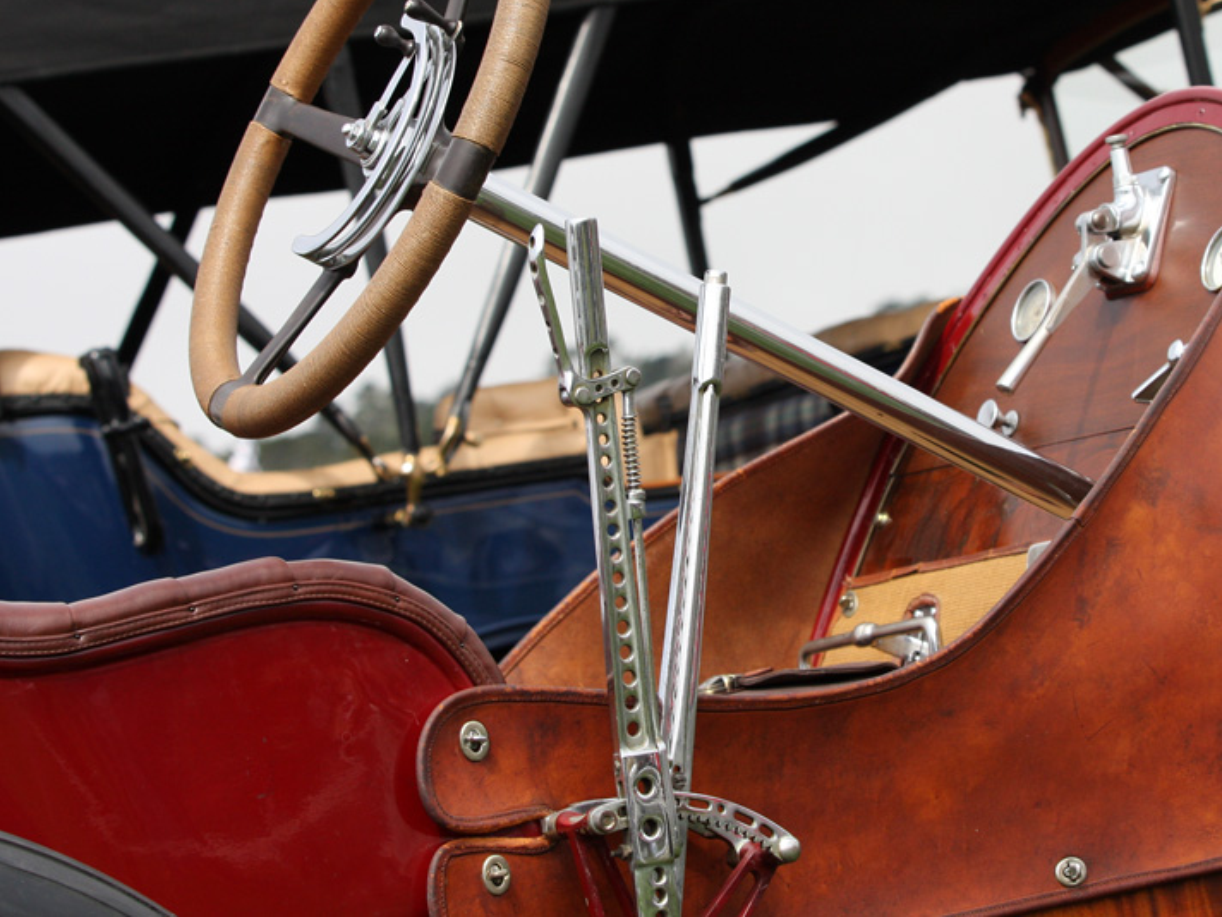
The camera's distance to the chrome hand lever @ (1107,253) is greater than its distance to the metal bracket @ (392,134) by 0.32 metres.
By my estimate, point (998,674) is 1.46 metres from the camera.
The depth of the chrome rod @ (805,363) is 1.60 metres.
By my estimate, the tan leather wrapping @ (438,200) is 1.38 metres from the camera.
The camera sees point (42,701) at a depth of 1.29 metres.
Along the camera's viewing axis, point (1121,704) is 1.46 metres out.
